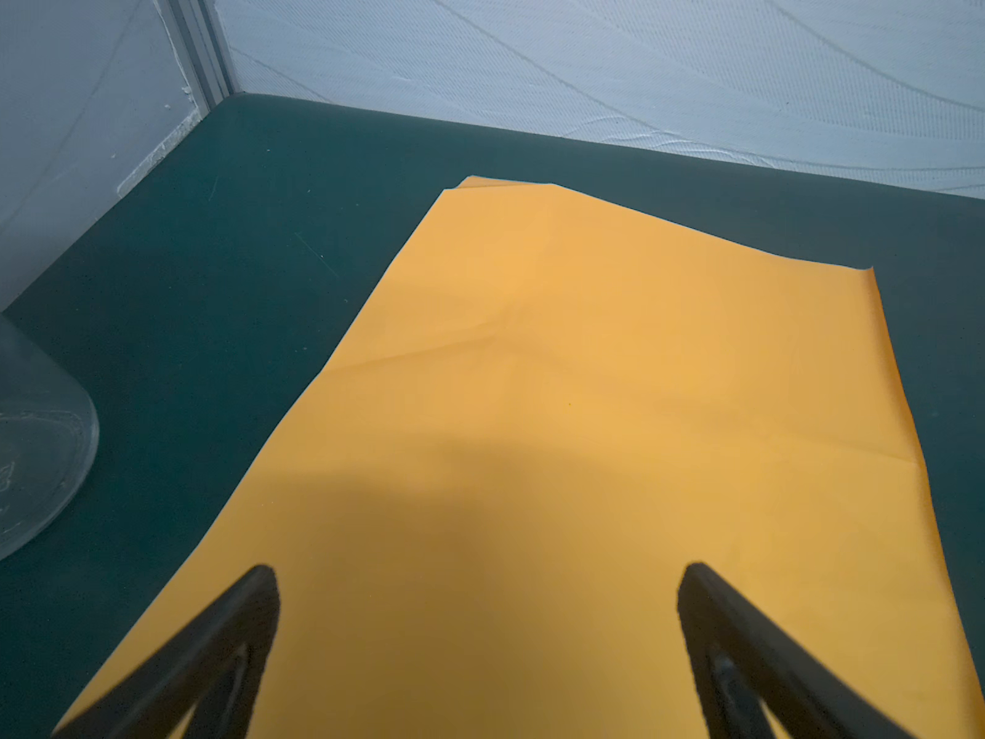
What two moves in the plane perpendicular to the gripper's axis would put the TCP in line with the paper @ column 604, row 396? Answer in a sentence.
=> It's 6.6 centimetres right and 2.2 centimetres down in the gripper's frame.
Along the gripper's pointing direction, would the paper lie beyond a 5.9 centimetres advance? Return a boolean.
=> True
